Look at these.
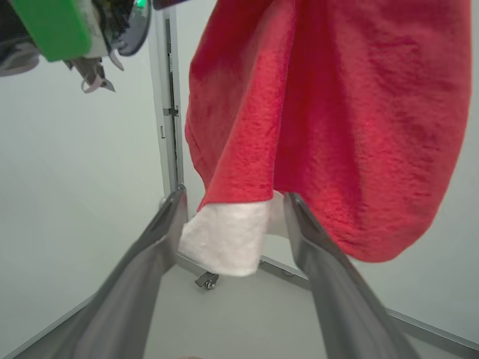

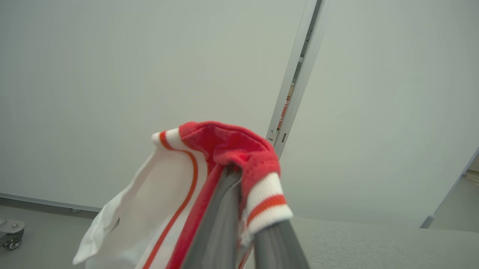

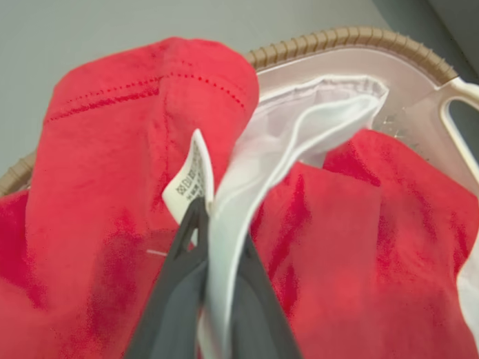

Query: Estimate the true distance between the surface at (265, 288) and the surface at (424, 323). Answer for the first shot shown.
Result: About 406mm, straight-line.
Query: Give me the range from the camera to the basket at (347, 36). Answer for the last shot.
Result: It's roughly 205mm from the lens.
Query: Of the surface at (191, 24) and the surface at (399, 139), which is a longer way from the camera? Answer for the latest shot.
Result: The surface at (191, 24) sits farther back.
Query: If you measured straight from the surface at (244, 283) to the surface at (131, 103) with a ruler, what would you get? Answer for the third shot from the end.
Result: About 616mm.
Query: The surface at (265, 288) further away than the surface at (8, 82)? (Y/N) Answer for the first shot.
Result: Y.
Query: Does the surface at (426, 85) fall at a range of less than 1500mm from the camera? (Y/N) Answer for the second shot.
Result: Y.
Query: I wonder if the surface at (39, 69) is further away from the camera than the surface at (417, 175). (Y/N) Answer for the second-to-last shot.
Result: N.
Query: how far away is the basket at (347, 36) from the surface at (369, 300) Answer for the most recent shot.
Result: roughly 149mm
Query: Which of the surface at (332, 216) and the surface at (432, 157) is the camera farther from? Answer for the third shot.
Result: The surface at (432, 157) is further.
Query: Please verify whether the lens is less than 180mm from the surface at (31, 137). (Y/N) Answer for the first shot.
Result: N.
